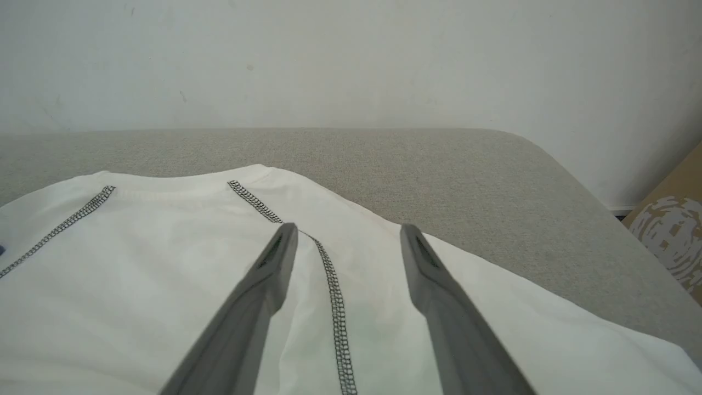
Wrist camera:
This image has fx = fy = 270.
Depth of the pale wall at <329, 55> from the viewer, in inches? 16 inches.
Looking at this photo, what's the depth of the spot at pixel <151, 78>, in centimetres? 43 centimetres.
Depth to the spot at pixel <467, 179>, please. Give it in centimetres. 29 centimetres.
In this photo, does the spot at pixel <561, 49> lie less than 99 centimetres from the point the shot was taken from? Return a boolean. True
